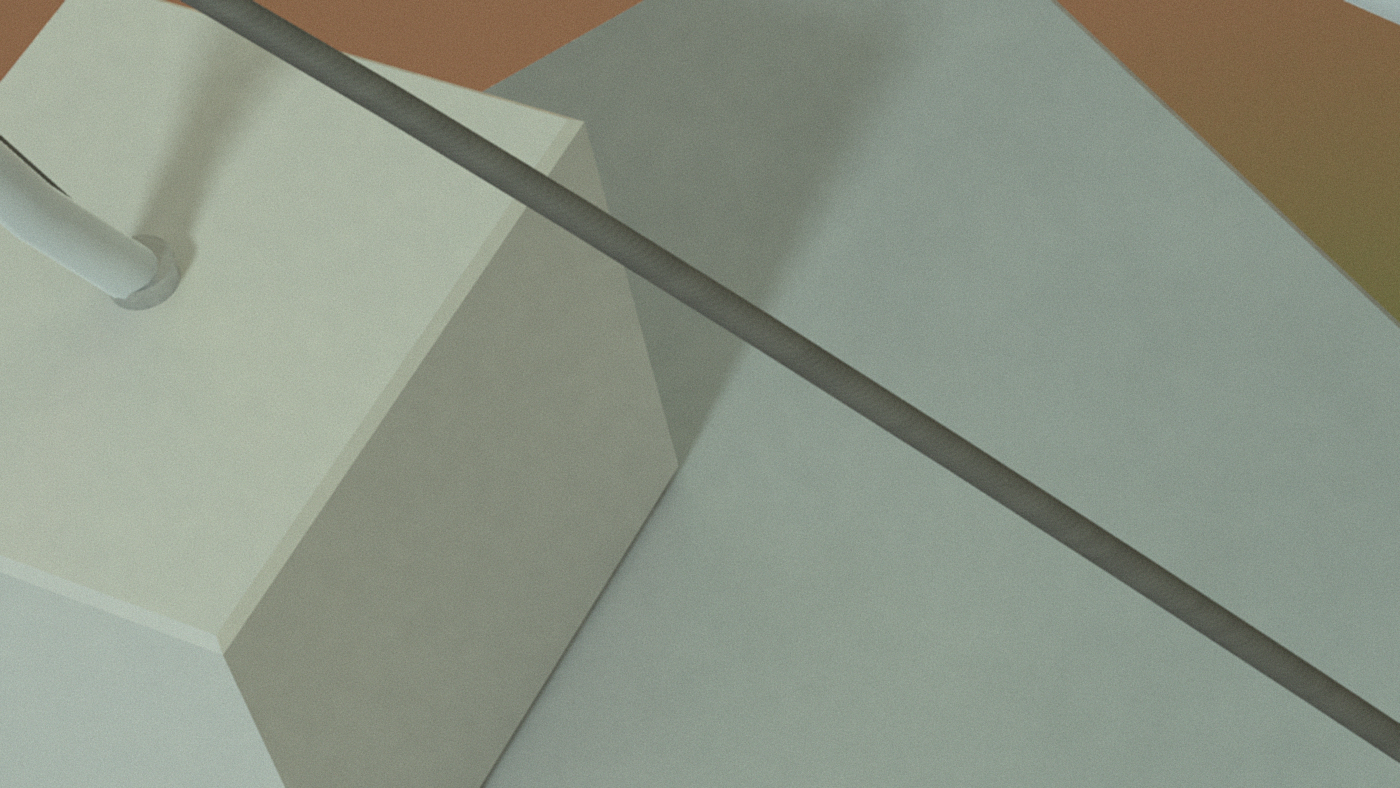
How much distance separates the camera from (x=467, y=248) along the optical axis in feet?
2.11

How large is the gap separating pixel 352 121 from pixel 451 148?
19.9 cm

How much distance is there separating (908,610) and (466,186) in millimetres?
130

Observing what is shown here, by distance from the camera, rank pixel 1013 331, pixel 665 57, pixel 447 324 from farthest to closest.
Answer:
1. pixel 665 57
2. pixel 1013 331
3. pixel 447 324

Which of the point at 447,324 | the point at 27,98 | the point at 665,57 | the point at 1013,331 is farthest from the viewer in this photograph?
the point at 665,57

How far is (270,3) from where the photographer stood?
191.3 centimetres

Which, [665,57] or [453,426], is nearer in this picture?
[453,426]

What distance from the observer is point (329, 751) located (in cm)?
64.1

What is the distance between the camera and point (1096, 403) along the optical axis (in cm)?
73.6

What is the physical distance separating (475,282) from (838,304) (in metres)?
0.14

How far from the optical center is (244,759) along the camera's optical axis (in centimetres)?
62.9

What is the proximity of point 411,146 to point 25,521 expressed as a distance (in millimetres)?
100

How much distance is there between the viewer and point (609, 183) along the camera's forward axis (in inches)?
31.29

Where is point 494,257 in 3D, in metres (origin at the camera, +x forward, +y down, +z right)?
(0.643, -0.024, -0.037)

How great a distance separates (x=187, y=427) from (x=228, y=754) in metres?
0.06

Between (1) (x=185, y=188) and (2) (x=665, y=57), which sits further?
(2) (x=665, y=57)

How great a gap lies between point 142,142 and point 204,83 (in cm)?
1.7

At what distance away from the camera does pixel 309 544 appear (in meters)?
0.61

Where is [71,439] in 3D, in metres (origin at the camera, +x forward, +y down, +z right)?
(0.629, 0.008, -0.109)

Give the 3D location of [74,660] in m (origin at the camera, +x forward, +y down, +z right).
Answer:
(0.631, 0.047, -0.109)

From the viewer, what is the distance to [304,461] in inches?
24.32

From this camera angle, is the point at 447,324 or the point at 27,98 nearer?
the point at 447,324

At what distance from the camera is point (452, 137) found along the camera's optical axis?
47.1 cm
